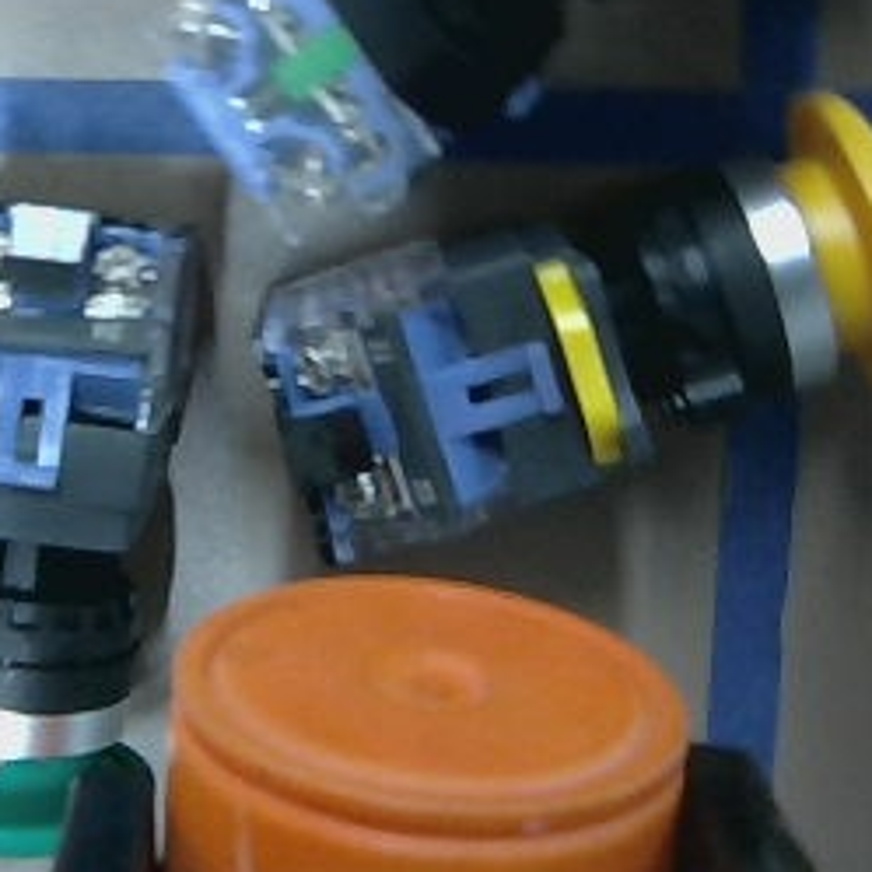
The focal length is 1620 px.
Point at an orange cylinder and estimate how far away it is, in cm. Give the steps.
Pixel: (421, 772)
Endpoints: (170, 835), (670, 853)
Size in pixels = √((670 − 170)² + (853 − 835)²) = 500 px
Actual size ≈ 4.1 cm
Distance from the camera = focal length × actual size / size in pixels = 1620 × 4.1 / 500 = 13.3 cm
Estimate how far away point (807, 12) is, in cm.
21.3
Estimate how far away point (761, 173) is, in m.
0.19
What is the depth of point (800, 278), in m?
0.18
